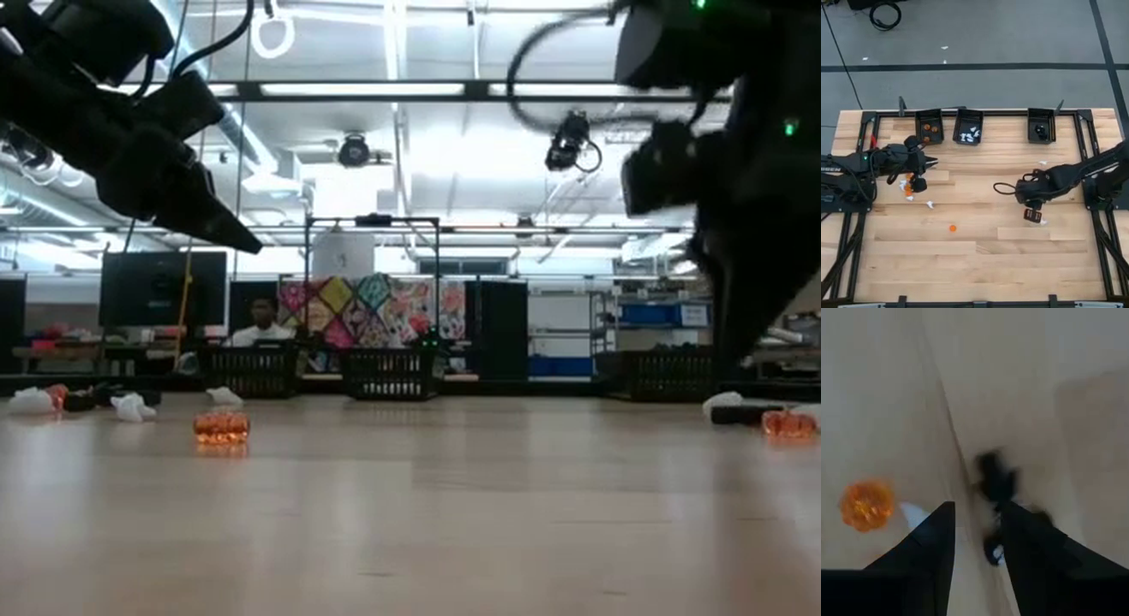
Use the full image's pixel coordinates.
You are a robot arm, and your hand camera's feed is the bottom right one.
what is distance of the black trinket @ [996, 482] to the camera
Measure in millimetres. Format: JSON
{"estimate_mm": 125}
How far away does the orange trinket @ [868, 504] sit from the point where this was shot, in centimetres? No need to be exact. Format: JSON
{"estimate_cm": 12}
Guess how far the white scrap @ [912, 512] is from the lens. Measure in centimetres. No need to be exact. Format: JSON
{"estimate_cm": 13}
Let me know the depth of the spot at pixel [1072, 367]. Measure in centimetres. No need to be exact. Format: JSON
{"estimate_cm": 12}
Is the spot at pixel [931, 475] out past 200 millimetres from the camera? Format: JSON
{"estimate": false}
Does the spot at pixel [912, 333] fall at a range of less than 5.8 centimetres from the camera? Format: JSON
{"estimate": false}
